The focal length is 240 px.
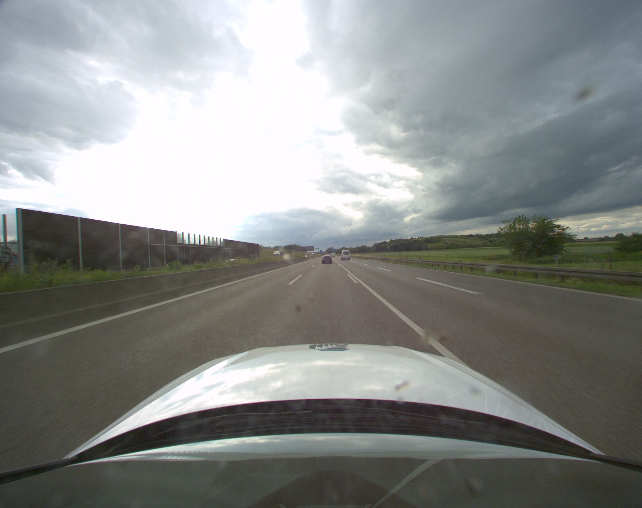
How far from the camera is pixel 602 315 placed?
5443 millimetres

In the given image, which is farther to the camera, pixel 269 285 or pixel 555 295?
pixel 269 285

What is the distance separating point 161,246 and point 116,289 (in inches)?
1506

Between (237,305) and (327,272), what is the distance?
13.7 meters

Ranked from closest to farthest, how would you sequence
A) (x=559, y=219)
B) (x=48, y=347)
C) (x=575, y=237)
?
1. (x=48, y=347)
2. (x=575, y=237)
3. (x=559, y=219)

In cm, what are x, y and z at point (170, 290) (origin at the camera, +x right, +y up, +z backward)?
(-627, -150, -974)

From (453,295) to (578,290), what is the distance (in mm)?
4665

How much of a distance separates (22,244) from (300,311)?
99.9 feet

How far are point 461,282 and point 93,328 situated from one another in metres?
13.6

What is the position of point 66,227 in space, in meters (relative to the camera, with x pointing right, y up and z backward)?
(-27.22, 2.56, -25.21)

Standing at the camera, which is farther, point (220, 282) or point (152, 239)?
point (152, 239)

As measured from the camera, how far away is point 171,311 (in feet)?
23.1

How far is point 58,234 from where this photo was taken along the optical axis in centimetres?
2436

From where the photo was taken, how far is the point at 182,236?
45.4 metres

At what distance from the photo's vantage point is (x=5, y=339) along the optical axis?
4.70 metres

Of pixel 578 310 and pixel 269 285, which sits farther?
pixel 269 285

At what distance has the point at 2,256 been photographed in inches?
927

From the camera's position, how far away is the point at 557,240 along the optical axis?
127 feet

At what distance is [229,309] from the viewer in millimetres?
6948

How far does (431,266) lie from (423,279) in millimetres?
11291

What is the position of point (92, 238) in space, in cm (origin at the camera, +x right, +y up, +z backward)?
(-2706, 155, -2787)

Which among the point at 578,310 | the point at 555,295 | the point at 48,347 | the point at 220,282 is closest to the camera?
the point at 48,347

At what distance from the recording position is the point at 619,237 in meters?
42.3
